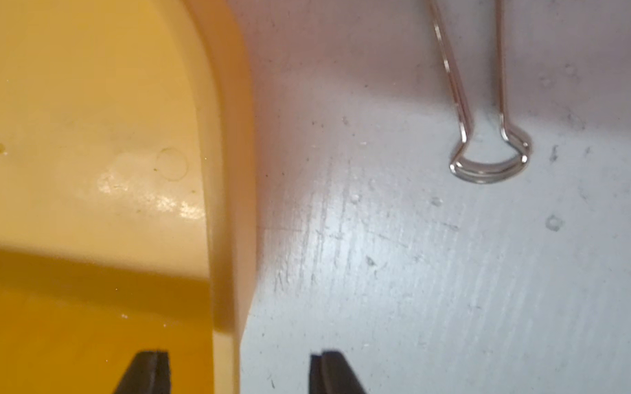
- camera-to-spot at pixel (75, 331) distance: 197 millimetres.
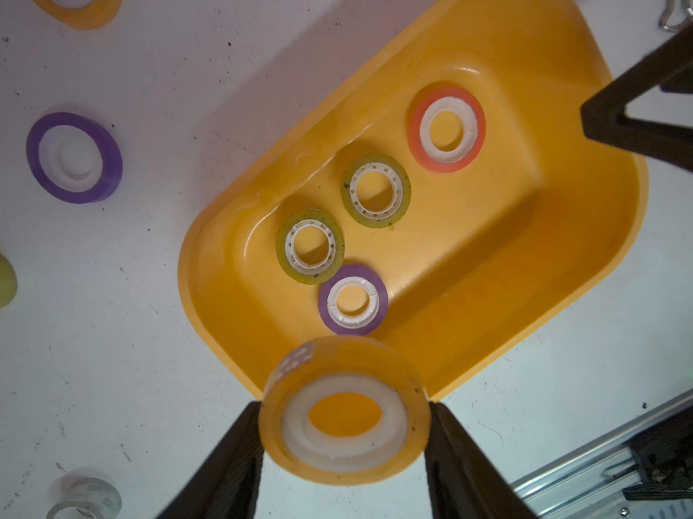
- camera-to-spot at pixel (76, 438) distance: 239 millimetres.
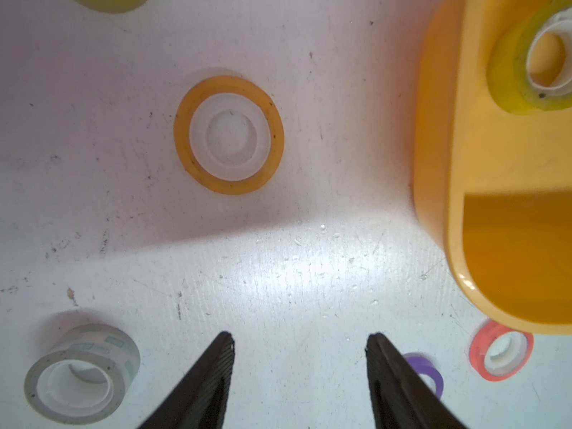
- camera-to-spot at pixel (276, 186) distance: 138 millimetres.
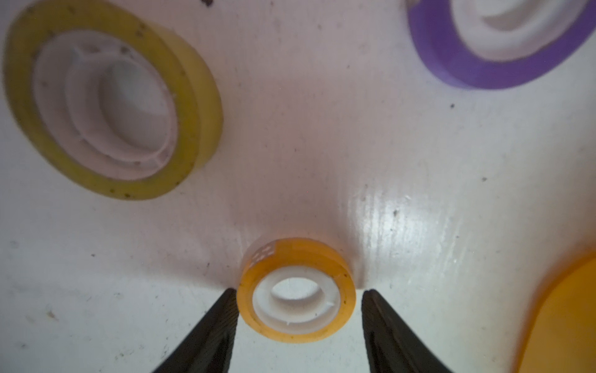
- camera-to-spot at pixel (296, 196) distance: 84 millimetres.
